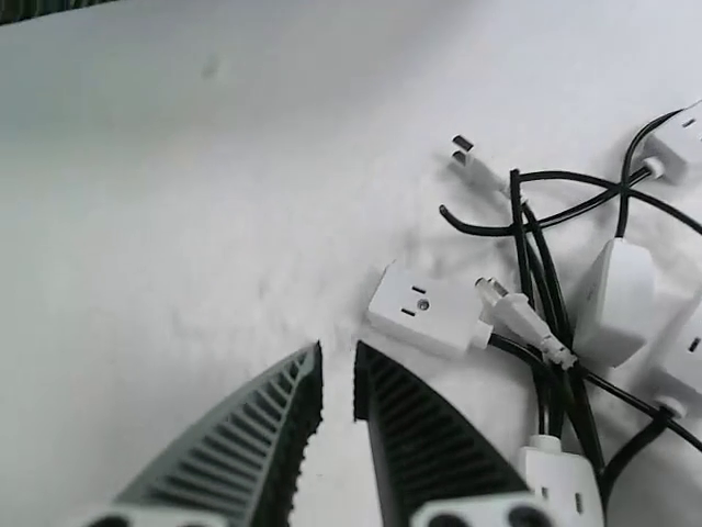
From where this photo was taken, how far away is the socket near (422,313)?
roughly 9.0 inches
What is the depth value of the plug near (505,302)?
roughly 8.8 inches
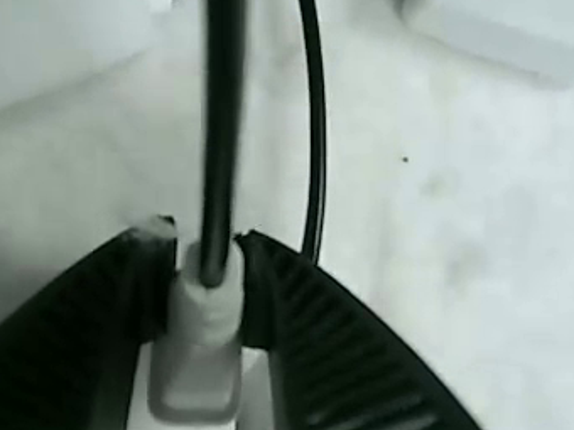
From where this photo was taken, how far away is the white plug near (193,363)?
roughly 4.9 inches
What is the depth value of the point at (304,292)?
roughly 4.6 inches
